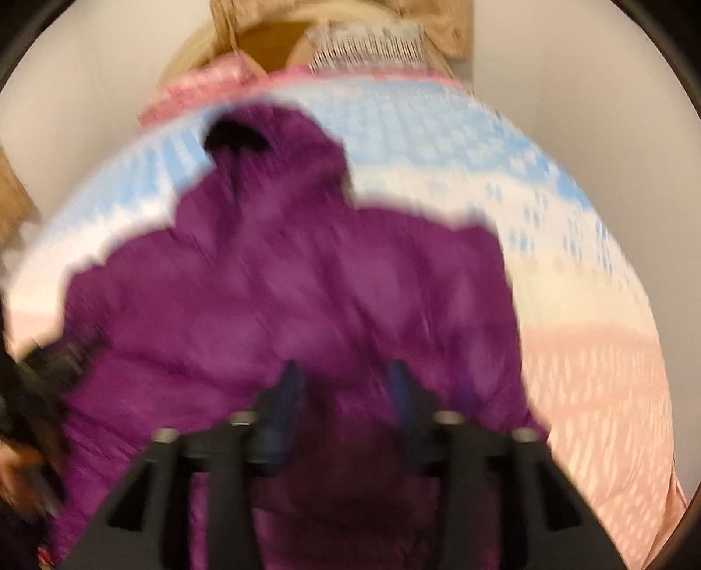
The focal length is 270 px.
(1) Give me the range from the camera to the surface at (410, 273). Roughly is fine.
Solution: Somewhere near 16 cm.
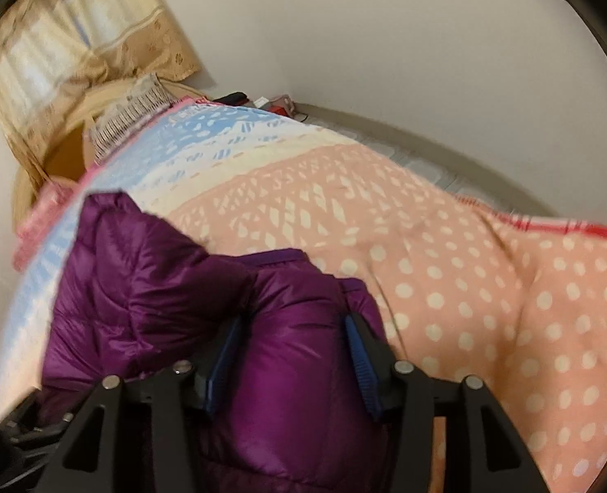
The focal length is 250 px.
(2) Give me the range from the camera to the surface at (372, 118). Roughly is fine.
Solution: Somewhere near 121 cm.
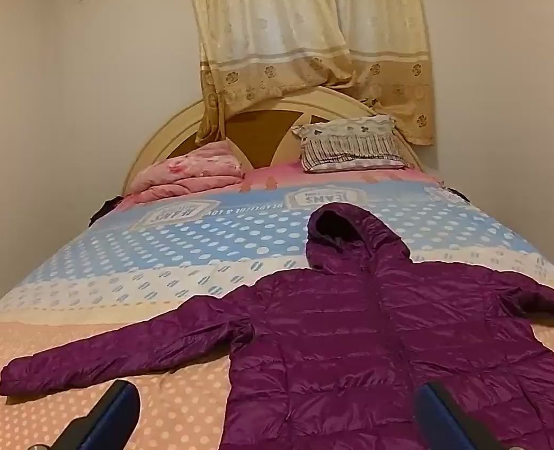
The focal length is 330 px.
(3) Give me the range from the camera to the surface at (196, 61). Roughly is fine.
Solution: Somewhere near 192 cm.
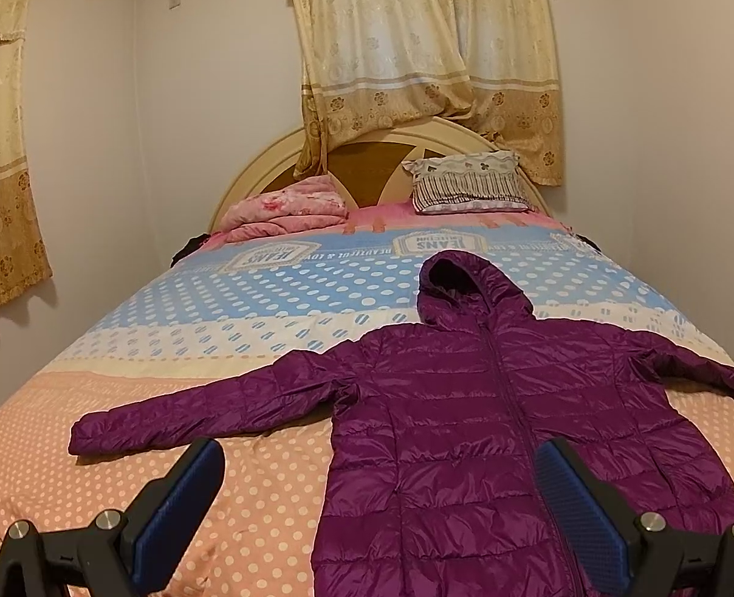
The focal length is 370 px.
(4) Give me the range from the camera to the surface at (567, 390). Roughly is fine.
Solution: Somewhere near 44 cm.
